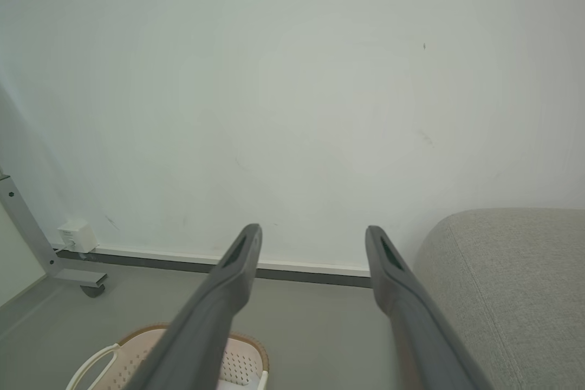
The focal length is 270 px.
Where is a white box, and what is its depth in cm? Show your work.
Location: (76, 232)
Opposite edges: (70, 221), (85, 252)
Span in the image = √((85 - 70)² + (252 - 221)²) = 34 px
True span ≈ 11.4 cm
Depth = focal length × true span / span in the image = 270 × 11.4 / 34 = 90.5 cm
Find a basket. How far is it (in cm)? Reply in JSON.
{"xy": [244, 370], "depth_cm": 50.6}
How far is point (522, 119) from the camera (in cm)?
49.3
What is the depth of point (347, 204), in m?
0.652
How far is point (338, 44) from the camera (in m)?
0.490
